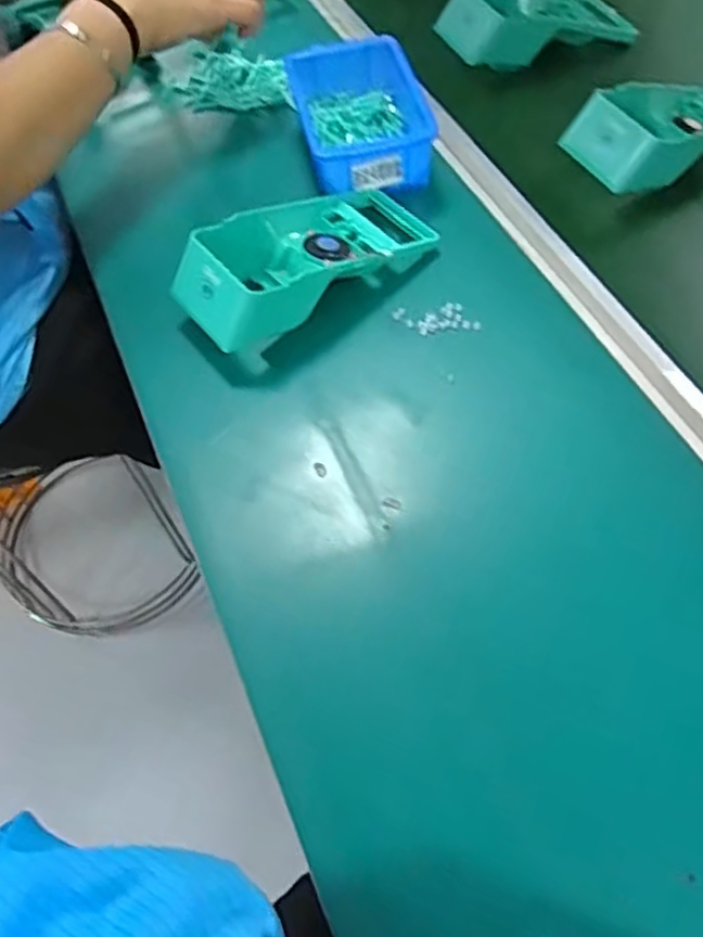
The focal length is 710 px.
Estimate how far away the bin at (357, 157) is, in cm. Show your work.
Edge pixels: (343, 41), (389, 191)
Actual size ≈ 12.9 cm
Size in pixels = sqrt((389 - 343)^2 + (191 - 41)^2) = 157 px
Depth = focal length * actual size / size in pixels = 710 * 12.9 / 157 = 58.3 cm
